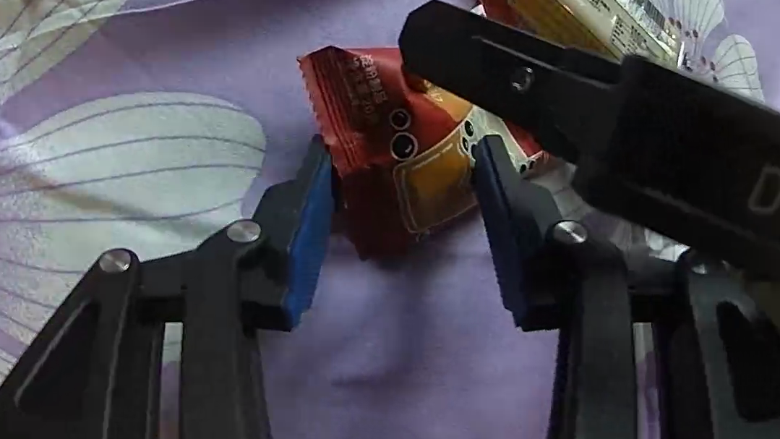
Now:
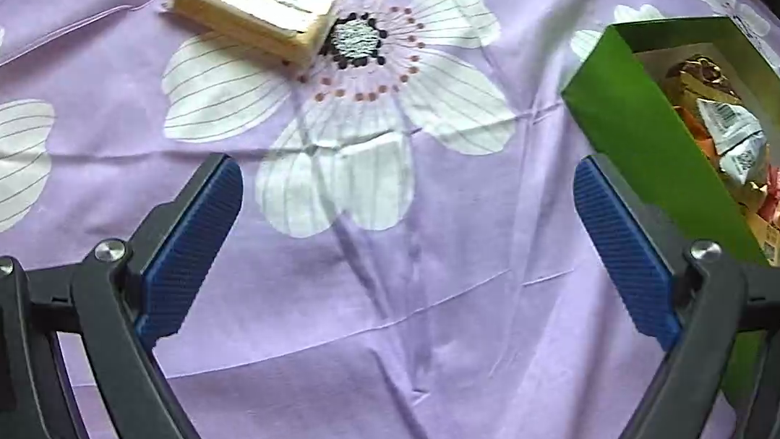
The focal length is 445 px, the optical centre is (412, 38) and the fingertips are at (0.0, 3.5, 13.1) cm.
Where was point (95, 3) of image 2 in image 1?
out of view
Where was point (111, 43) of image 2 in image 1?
[387, 19]
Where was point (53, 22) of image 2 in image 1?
out of view
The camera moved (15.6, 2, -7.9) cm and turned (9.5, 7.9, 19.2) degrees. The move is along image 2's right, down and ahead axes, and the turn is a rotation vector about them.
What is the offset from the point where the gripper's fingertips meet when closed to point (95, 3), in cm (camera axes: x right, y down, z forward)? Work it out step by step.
Match in image 1: out of view, so can't triangulate
Depth: about 22.9 cm
Right of the camera: about -20.1 cm
Down from the camera: about -2.2 cm
Offset = (right, down, depth) - fingertips = (-20.1, -2.2, 22.9) - (0.0, 3.5, 13.1) = (-20.1, -5.7, 9.8) cm
Between the fingers? no
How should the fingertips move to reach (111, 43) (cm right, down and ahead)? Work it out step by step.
Match in image 1: (387, 19)
Lens distortion: too large to triangulate
Depth: about 22.5 cm
Right of the camera: about -18.3 cm
Down from the camera: about 0.3 cm
Offset = (right, down, depth) - fingertips = (-18.3, 0.3, 22.5) - (0.0, 3.5, 13.1) = (-18.3, -3.2, 9.4) cm
Between the fingers? no
